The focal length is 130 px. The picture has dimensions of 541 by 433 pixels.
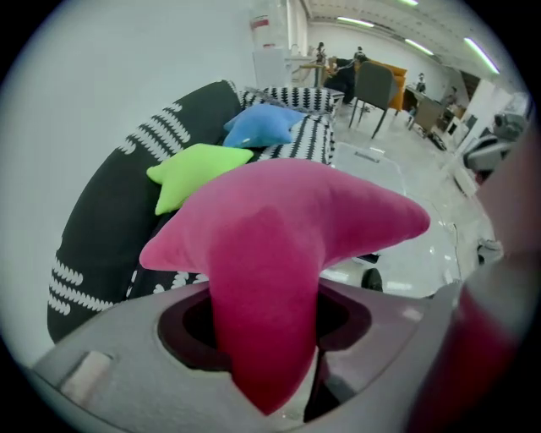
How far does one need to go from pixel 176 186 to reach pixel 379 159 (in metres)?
1.03

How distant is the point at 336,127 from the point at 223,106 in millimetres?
1378

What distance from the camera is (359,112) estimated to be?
61.86 inches

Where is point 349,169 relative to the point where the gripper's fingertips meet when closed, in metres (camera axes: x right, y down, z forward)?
(0.536, -0.359, 0.680)

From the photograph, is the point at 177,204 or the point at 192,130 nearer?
the point at 177,204

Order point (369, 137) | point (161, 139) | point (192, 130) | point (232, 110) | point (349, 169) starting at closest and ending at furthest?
point (161, 139) < point (192, 130) < point (232, 110) < point (349, 169) < point (369, 137)

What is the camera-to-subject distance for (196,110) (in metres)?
0.46

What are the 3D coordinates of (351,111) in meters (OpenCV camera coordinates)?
(1.344, -1.729, 1.614)

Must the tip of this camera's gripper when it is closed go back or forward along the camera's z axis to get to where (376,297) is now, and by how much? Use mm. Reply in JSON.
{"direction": "back", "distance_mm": 64}

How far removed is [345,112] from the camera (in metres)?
1.56

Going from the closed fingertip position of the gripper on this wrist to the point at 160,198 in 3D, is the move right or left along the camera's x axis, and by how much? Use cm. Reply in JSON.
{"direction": "left", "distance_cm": 32.4}

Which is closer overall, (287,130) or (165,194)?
(165,194)

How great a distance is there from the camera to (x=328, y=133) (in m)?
0.65

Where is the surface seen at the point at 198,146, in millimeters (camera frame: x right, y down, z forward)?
(-247, -224, 367)

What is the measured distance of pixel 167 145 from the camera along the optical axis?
38.6 cm

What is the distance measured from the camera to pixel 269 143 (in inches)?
17.63

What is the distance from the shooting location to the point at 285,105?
656 millimetres

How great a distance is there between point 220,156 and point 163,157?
0.26 meters

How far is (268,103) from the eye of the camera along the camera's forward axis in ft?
2.21

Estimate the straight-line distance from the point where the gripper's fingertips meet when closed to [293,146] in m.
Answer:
0.54

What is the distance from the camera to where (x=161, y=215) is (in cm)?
40.1

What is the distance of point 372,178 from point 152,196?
1214 mm

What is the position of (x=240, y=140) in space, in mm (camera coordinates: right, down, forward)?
(-115, -268, 429)

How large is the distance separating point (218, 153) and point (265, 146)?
0.22 meters

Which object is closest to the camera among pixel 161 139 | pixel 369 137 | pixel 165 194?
pixel 165 194

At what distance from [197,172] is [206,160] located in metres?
0.05

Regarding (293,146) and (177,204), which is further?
(293,146)
